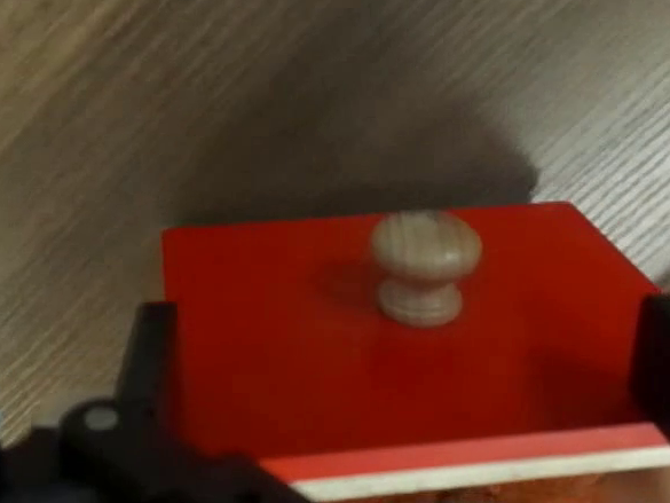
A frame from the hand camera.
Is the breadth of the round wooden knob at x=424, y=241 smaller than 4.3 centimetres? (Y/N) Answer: Y
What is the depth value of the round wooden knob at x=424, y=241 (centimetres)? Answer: 18.0 centimetres
